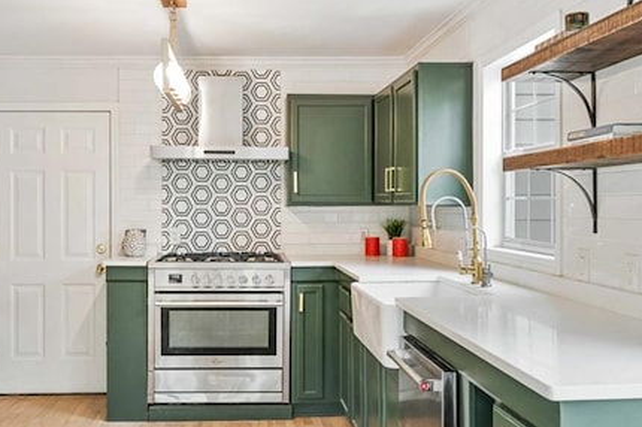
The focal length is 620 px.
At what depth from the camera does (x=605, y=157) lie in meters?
1.78

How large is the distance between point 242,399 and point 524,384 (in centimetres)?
279

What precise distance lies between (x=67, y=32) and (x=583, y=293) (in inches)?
126

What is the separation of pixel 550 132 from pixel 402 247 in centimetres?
153

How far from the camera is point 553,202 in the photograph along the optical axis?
9.37 feet

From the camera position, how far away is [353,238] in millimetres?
4670

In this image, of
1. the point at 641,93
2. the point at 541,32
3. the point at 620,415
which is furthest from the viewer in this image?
the point at 541,32

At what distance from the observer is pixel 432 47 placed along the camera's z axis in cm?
409

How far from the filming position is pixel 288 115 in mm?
4436

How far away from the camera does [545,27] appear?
271cm

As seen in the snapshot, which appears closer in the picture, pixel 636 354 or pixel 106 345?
pixel 636 354

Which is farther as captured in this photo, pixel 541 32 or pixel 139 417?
pixel 139 417

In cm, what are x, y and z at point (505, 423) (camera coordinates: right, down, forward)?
(42, 49, 149)

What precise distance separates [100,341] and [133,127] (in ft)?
5.15

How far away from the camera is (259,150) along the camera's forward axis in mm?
4160

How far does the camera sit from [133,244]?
4.25 m

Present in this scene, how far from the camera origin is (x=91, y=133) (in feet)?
14.5

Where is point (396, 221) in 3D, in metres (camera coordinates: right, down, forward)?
(0.54, 0.06, 4.62)

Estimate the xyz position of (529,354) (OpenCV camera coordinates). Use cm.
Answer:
(48, 33, 149)

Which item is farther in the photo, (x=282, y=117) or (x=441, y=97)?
(x=282, y=117)

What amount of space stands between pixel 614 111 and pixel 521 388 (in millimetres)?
1243

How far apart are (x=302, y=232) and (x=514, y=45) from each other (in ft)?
7.04

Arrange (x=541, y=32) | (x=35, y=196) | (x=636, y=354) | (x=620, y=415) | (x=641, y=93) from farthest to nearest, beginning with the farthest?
(x=35, y=196)
(x=541, y=32)
(x=641, y=93)
(x=636, y=354)
(x=620, y=415)
